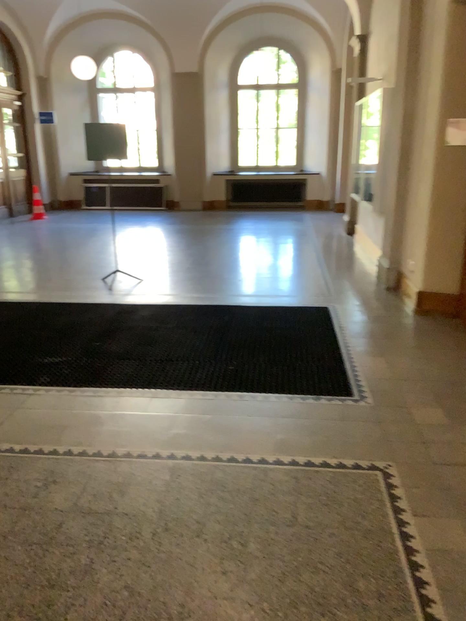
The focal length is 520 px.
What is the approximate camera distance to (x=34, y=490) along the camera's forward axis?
8.04ft

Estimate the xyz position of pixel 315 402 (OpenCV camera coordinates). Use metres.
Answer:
(0.52, 0.62, 3.24)

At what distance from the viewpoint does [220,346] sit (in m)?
4.14

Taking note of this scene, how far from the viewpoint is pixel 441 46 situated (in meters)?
4.42

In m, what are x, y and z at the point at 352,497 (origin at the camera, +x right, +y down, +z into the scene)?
(0.55, 0.88, 2.37)

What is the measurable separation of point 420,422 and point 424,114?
3042mm

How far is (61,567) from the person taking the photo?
1986 mm

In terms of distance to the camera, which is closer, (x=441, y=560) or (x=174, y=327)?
(x=441, y=560)

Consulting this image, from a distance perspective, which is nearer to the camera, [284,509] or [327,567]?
[327,567]

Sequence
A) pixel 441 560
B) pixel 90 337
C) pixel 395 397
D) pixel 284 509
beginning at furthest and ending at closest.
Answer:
pixel 90 337
pixel 395 397
pixel 284 509
pixel 441 560

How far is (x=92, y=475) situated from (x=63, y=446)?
1.09 feet

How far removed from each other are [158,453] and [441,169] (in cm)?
352

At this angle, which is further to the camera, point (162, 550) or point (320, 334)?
point (320, 334)

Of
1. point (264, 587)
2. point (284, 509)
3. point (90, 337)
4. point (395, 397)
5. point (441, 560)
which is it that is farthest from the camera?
point (90, 337)

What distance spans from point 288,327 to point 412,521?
2.46 metres

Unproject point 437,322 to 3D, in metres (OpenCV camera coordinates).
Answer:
(1.85, 0.17, 4.70)

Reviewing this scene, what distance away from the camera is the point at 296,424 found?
2992 mm

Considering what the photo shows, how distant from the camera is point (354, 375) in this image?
3.61m

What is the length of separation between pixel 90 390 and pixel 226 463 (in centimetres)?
123

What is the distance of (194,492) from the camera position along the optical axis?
95.1 inches

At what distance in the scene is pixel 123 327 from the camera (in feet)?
14.9

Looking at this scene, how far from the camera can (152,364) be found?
383cm

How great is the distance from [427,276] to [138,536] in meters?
3.68
